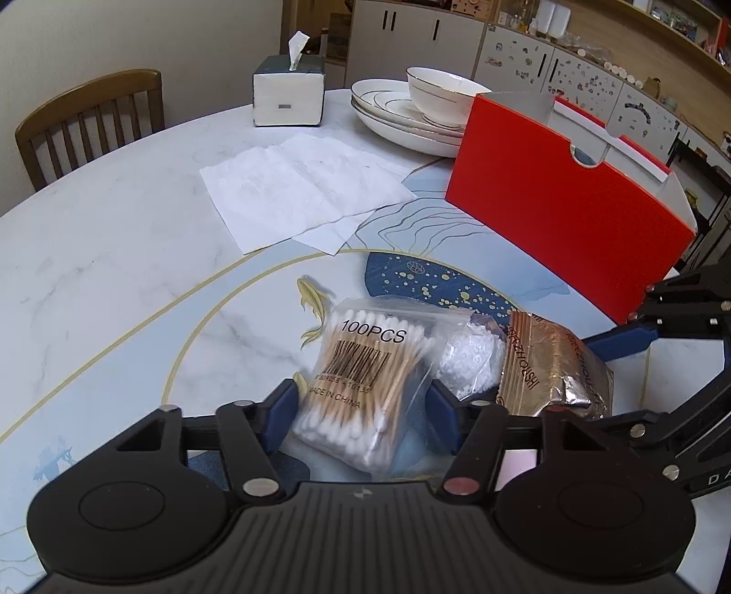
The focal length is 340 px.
Query: what's the real distance the table @ (114, 274) to the spot at (594, 273)
[inches] Answer in a sentence.
Result: I get 14.5 inches.
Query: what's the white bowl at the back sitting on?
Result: The bowl is sitting on a stack of plates.
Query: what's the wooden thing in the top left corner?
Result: a wooden chair
Query: How much greater is the camera distance to the table @ (114, 274) than to the swab bag @ (366, 389) (inches)? Tell me briefly.
Result: Roughly 2.3 inches farther from the camera.
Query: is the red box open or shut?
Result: The red box is open at the top.
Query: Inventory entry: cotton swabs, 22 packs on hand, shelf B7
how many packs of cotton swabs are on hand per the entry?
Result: 22 packs
